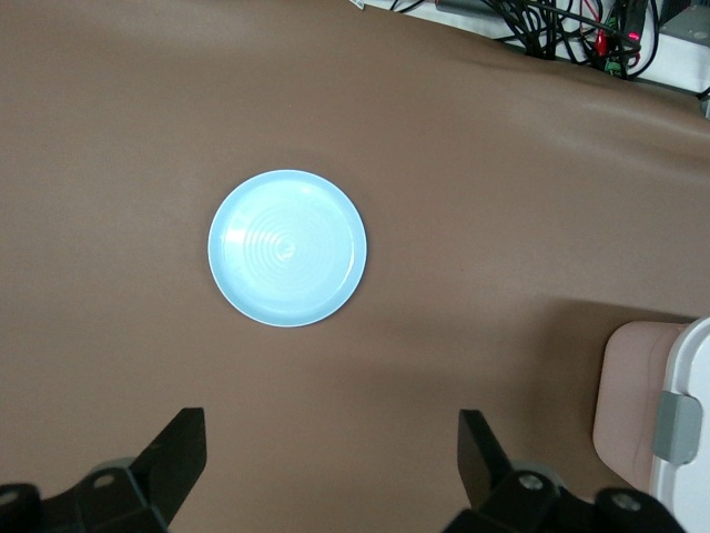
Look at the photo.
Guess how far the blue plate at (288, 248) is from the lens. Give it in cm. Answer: about 51.9 cm
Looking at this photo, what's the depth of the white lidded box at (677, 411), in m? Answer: about 0.408 m
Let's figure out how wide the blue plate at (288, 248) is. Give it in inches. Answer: about 7.3 in
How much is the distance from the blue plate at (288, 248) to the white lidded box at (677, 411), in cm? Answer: about 43.6 cm
